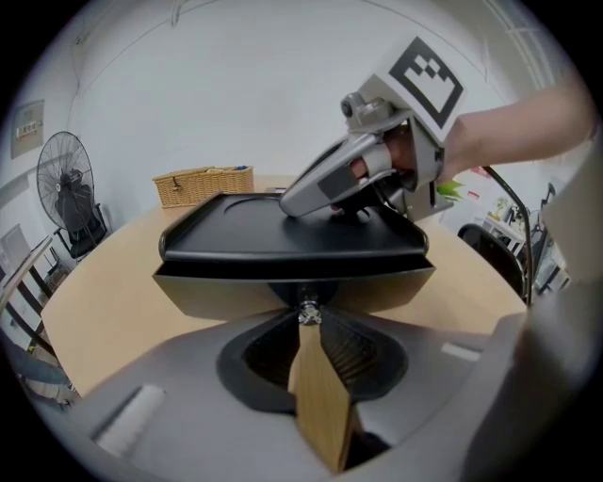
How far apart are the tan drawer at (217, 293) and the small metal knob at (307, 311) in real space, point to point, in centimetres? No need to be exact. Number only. 8
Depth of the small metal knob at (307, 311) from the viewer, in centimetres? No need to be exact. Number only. 11
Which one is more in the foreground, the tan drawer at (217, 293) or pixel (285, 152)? tan drawer at (217, 293)
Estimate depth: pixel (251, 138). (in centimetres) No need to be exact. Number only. 68
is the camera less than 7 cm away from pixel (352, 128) Nope
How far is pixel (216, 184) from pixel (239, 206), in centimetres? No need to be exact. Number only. 26
